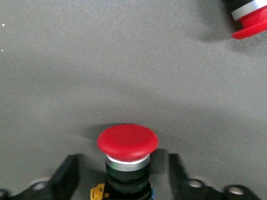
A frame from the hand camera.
**Question:** the red-capped button seen at 126,147, width
(Unit: cm) Number only.
**Answer:** 3.8

**Question:** The red-capped button seen at 126,147 is how far from the camera (cm)? Number only.
**Answer:** 12.5

